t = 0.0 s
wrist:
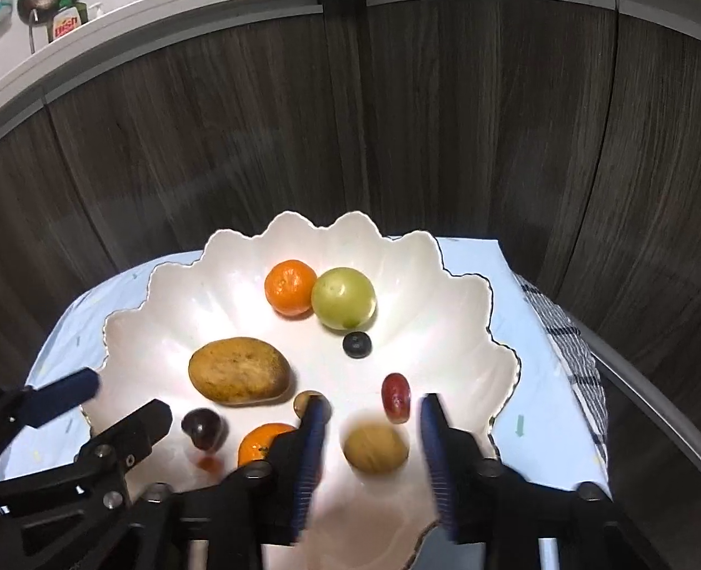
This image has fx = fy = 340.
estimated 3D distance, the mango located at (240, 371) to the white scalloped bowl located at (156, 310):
0.106 m
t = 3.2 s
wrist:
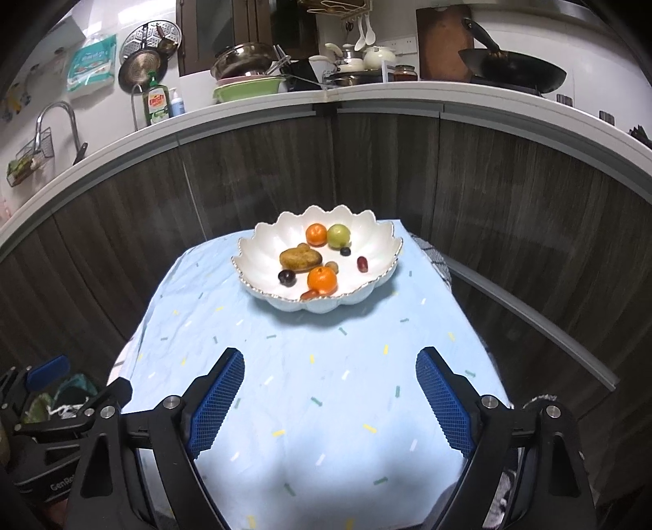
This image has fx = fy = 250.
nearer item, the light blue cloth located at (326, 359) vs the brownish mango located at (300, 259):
the light blue cloth
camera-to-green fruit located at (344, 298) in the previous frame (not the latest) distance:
0.245 m
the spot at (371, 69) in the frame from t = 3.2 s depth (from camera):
0.815 m
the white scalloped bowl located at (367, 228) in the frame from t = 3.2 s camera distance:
0.488 m
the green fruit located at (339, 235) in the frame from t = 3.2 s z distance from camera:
0.478 m
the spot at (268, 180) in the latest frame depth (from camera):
0.665 m
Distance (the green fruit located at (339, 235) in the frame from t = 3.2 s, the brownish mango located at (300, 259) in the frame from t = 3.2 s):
0.096 m
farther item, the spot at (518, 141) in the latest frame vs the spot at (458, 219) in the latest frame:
the spot at (458, 219) in the latest frame
